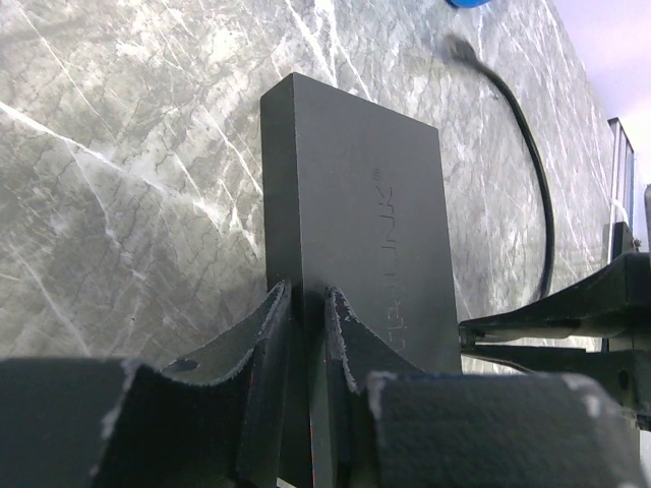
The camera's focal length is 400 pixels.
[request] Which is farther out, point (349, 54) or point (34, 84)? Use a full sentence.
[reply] As for point (349, 54) and point (34, 84), the farther away is point (349, 54).
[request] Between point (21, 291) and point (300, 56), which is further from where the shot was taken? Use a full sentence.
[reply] In terms of distance to the camera, between point (300, 56) and point (21, 291) the larger belongs to point (300, 56).
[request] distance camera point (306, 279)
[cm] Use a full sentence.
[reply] The estimated depth of point (306, 279) from the camera is 14.7 cm.
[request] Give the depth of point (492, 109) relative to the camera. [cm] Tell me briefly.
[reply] Point (492, 109) appears at a camera distance of 32.6 cm.
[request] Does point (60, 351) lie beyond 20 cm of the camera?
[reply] no
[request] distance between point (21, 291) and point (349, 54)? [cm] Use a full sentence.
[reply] A straight line from point (21, 291) to point (349, 54) would be 18.9 cm long.
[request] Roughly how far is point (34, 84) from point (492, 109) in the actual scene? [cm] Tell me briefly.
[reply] distance from point (34, 84) to point (492, 109) is roughly 31.3 cm
